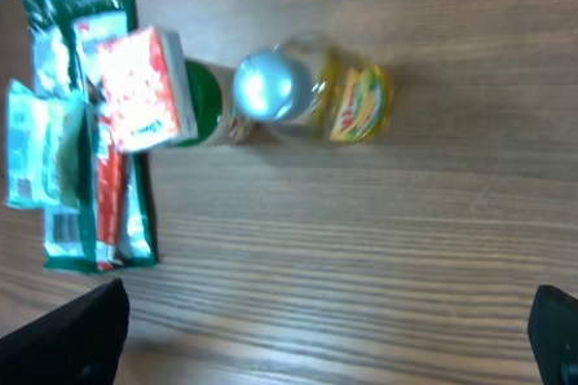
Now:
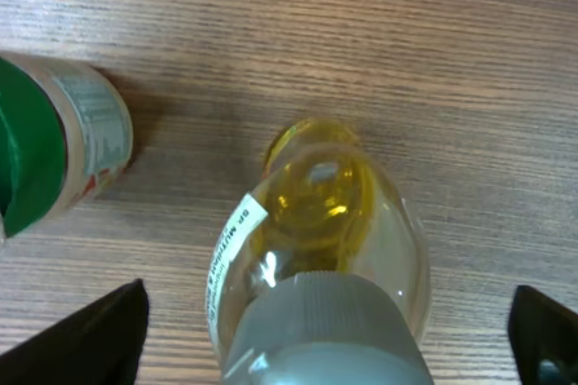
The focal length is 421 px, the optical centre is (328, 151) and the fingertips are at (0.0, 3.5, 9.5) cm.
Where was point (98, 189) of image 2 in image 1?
[240, 130]
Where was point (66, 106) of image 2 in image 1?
[222, 82]
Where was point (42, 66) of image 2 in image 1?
[216, 69]
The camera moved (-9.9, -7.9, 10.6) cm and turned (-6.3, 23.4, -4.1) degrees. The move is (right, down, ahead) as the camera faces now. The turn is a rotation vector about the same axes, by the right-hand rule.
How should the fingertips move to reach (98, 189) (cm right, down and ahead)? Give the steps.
Match in image 1: (240, 130)
Lens distortion: small
Without the rotation = (240, 130) rotated by (6.3, -23.4, 4.1) degrees = (32, 59)
Shift in y = 59 - 189 = -130 px
Pixels from centre = 59 - 151 = -92 px
Depth = (focal length * move down - pixels from centre * move ahead) / shift = (421 * (-7.9) - (-92) * 10.6) / (-130) = (-3325.9 - (-975.2)) / (-130) = -2350.7 / (-130) = 18.1 cm
Right of the camera = (x - centre x) * depth / focal length = (98 - 328) * 18.1 / 421 = -9.9 cm
Down from the camera = (y - centre y) * depth / focal length = (189 - 151) * 18.1 / 421 = 1.6 cm
From the fingertips = (right, down, depth) - fingertips = (-9.9, 1.6, 18.1) - (0.0, 3.5, 9.5) = (-9.9, -1.9, 8.6) cm
If I closed now, would that point be between the fingertips? no
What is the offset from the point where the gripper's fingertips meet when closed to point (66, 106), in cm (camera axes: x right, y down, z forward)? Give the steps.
Match in image 1: (222, 82)
Lens distortion: small
Without the rotation = (222, 82) rotated by (6.3, -23.4, 4.1) degrees = (7, -5)
Shift in y = -5 - 106 = -111 px
Pixels from centre = -5 - 151 = -156 px
Depth = (focal length * move down - pixels from centre * move ahead) / shift = (421 * (-7.9) - (-156) * 10.6) / (-111) = (-3325.9 - (-1653.6)) / (-111) = -1672.3 / (-111) = 15.1 cm
Right of the camera = (x - centre x) * depth / focal length = (66 - 328) * 15.1 / 421 = -9.4 cm
Down from the camera = (y - centre y) * depth / focal length = (106 - 151) * 15.1 / 421 = -1.6 cm
From the fingertips = (right, down, depth) - fingertips = (-9.4, -1.6, 15.1) - (0.0, 3.5, 9.5) = (-9.4, -5.1, 5.6) cm
If I closed now, would that point be between the fingertips? no
